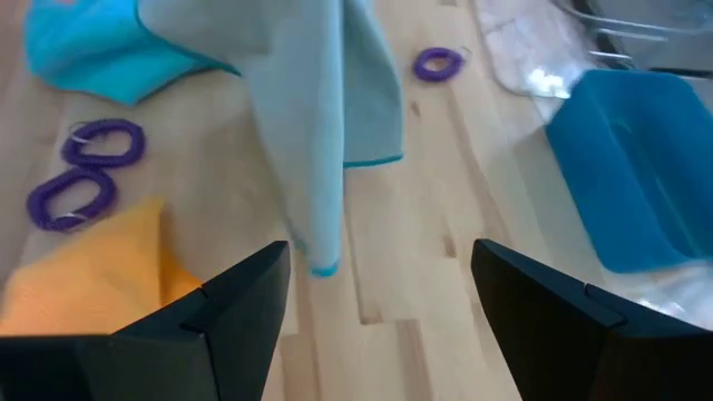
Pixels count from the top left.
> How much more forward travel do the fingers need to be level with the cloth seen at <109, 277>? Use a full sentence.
Looking down the gripper's axis, the fingertips are behind the cloth seen at <109, 277> by 0.043 meters.
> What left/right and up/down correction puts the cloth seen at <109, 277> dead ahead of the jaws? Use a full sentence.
Pointing the fingers straight at the cloth seen at <109, 277> calls for a shift of 0.121 meters left and 0.035 meters down.
